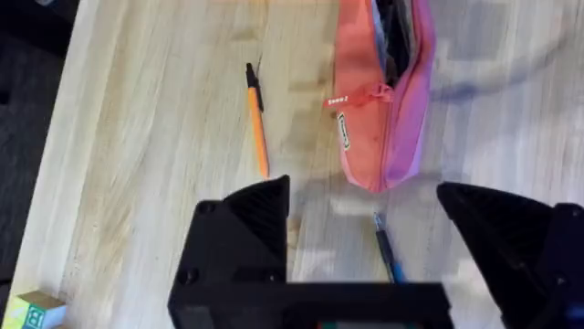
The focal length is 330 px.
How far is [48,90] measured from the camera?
1637 mm

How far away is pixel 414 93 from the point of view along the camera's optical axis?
0.960 feet

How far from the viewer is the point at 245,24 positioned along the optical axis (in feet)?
1.426

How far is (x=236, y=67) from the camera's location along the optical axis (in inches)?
16.96

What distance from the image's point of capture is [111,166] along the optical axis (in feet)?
1.514

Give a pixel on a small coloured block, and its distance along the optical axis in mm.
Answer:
(33,310), 429 mm

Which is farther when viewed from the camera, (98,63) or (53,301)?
(98,63)

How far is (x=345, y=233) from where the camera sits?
37.1 cm

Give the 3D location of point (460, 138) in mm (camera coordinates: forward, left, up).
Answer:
(353, -182, 31)

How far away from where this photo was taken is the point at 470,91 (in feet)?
1.168

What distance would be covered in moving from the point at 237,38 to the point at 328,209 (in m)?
0.250

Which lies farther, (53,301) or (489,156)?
(53,301)

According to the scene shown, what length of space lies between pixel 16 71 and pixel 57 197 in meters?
1.708

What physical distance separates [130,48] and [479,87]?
0.457 metres

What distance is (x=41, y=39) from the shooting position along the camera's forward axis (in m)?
1.228

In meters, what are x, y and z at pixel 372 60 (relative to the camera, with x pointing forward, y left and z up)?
(0.302, -0.076, 0.097)

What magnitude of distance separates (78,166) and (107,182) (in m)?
0.058

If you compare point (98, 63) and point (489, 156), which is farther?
point (98, 63)
